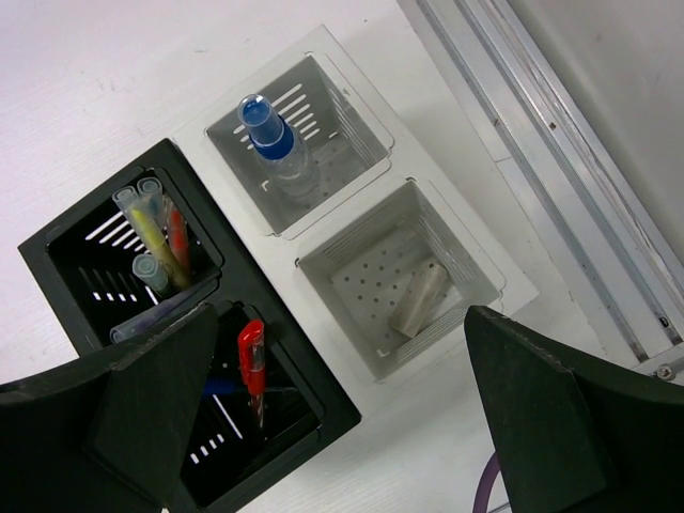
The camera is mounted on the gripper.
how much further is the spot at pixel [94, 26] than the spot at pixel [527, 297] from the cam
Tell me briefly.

196 mm farther.

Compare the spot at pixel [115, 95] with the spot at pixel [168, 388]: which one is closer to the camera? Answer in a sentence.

The spot at pixel [168, 388] is nearer.

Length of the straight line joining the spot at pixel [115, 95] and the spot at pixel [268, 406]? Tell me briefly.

Straight line: 312 mm.

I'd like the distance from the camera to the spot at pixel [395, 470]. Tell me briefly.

Somewhere near 322 mm.

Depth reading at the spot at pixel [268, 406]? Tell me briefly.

Maybe 315 mm.

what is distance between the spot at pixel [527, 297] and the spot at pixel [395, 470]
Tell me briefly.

Just about 194 mm.

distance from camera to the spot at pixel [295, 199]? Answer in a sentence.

I'd say 312 mm.

